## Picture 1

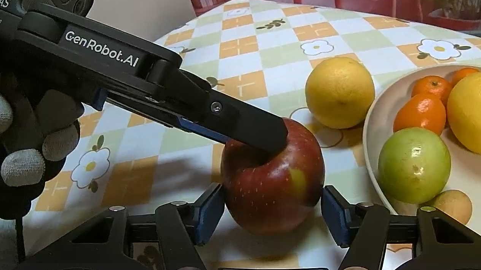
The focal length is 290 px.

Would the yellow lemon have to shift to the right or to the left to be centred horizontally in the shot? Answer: Left
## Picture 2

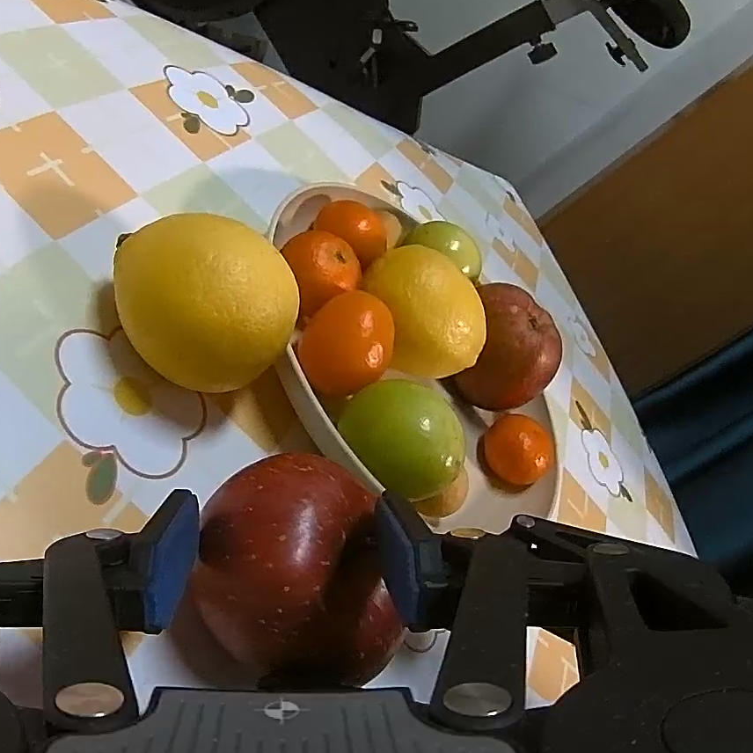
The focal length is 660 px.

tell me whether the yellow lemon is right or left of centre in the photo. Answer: Left
